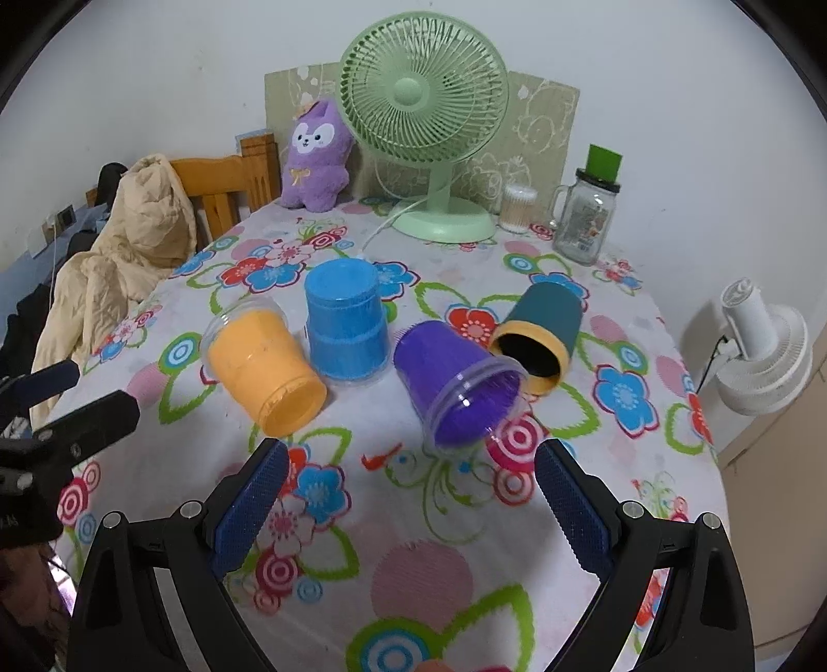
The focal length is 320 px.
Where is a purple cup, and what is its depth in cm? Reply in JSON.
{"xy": [463, 391], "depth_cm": 17.3}
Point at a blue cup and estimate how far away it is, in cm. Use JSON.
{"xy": [346, 314], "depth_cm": 20.6}
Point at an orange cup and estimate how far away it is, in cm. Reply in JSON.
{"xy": [248, 346], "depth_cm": 18.7}
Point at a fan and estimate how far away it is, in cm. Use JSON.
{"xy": [423, 85], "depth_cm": 25.4}
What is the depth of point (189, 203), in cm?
59.8
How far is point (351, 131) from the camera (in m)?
0.35
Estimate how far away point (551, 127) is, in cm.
40.5
